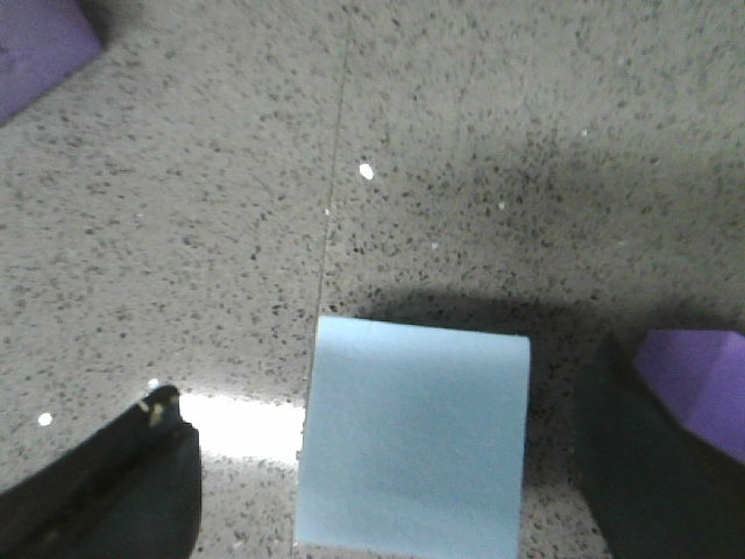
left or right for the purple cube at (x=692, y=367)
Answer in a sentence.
Relative to the end effector, the purple cube at (x=692, y=367) falls on the right.
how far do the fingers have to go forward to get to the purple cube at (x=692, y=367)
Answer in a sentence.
Looking down the gripper's axis, the fingertips are behind the purple cube at (x=692, y=367) by 38 millimetres.
